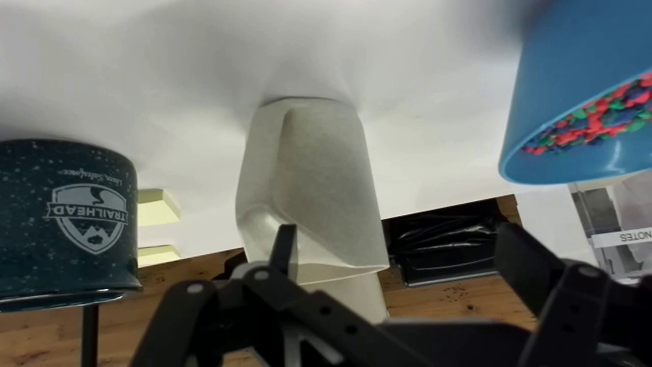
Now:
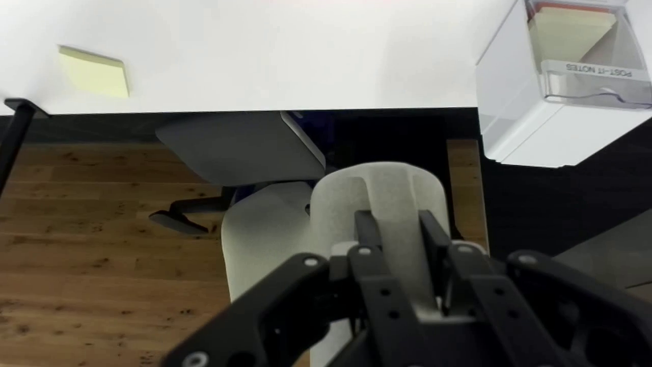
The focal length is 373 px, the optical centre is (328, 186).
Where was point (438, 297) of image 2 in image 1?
on the gripper
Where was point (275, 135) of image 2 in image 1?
hidden
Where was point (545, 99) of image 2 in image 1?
hidden
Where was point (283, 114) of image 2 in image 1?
hidden
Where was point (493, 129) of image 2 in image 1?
hidden
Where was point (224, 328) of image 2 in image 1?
on the gripper
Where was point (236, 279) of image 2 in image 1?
hidden
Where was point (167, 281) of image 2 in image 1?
hidden
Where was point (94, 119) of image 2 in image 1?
hidden
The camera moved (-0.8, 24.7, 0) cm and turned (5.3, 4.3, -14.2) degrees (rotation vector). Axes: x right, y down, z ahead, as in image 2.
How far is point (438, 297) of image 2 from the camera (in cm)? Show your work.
Match in image 1: it moves with the camera, so can't triangulate
Depth ≈ 13.6 cm
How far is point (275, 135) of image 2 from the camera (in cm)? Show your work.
Match in image 1: hidden, so can't triangulate
Depth ≈ 124.7 cm
